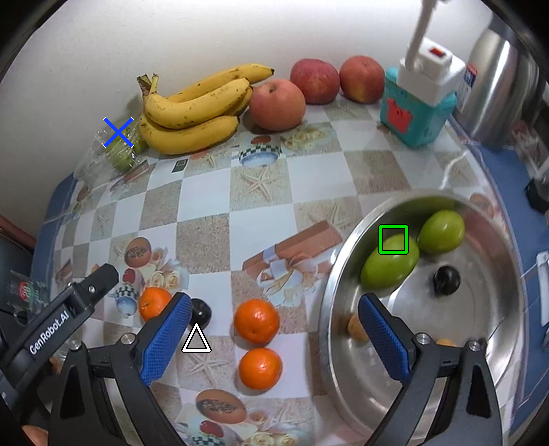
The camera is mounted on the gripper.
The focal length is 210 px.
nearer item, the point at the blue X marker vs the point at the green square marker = the point at the green square marker
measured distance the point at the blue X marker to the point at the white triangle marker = 412 mm
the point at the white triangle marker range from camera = 176 mm
